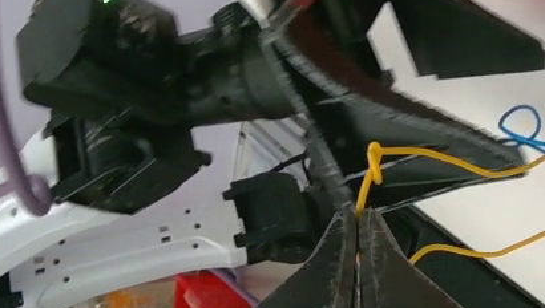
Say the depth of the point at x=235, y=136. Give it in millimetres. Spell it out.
nine hundred twenty-five millimetres

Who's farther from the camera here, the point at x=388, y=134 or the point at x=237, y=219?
the point at x=237, y=219

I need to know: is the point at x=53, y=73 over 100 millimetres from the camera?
yes

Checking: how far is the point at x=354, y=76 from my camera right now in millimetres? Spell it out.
two hundred thirty-three millimetres

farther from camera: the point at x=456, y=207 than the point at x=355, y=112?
yes

